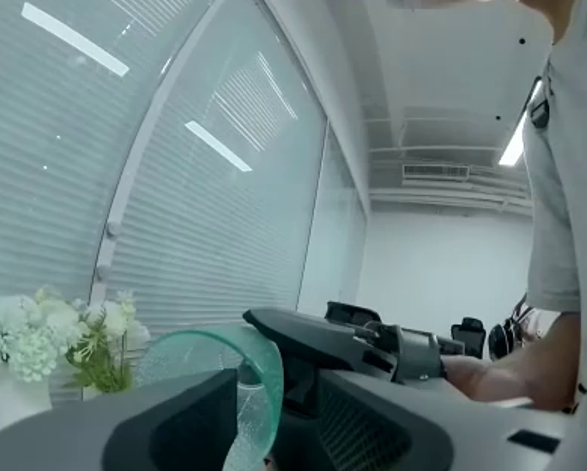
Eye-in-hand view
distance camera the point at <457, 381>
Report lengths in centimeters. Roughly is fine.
12
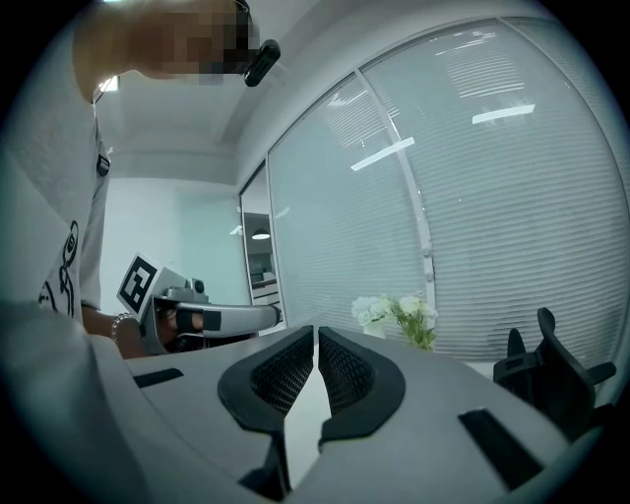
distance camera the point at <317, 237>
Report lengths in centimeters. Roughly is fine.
91
